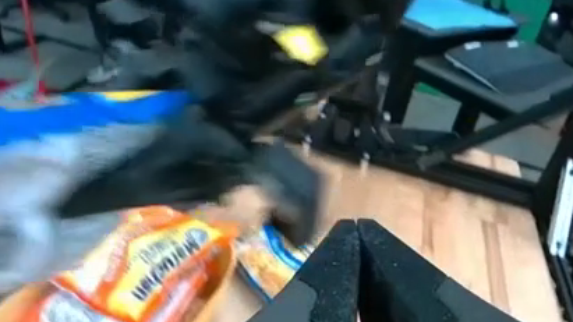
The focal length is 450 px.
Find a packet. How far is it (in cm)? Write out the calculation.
Pixel: (162, 246)
Endpoints: (99, 313), (196, 219)
Apparent size = sqrt((196 - 99)**2 + (313 - 219)**2) = 135 px
Actual size ~ 12.0 cm
Distance from the camera = focal length * actual size / apparent size = 450 * 12.0 / 135 = 40.0 cm
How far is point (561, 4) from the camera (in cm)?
325.2
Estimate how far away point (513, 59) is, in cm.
121.4
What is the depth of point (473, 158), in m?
0.889
